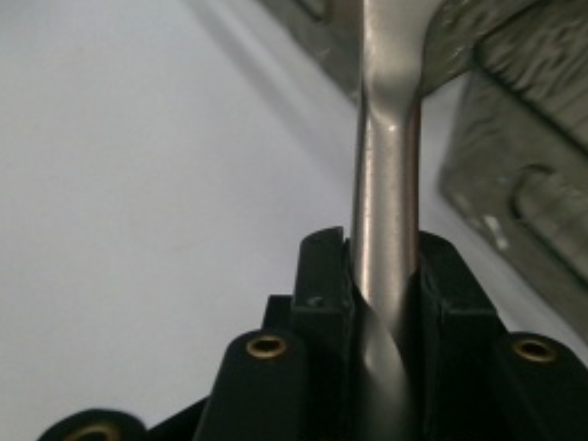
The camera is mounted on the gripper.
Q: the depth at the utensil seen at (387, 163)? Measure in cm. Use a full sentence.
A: The distance between the lens and the utensil seen at (387, 163) is 9.4 cm.
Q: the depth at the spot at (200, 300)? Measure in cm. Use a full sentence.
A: The distance between the lens and the spot at (200, 300) is 19.3 cm.
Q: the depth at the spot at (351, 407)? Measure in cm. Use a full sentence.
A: The distance between the lens and the spot at (351, 407) is 7.8 cm.
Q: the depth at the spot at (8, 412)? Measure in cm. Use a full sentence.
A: The distance between the lens and the spot at (8, 412) is 18.3 cm.
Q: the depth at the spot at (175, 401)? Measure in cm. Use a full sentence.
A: The distance between the lens and the spot at (175, 401) is 17.8 cm.
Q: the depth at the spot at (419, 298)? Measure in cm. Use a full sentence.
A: The distance between the lens and the spot at (419, 298) is 8.5 cm.
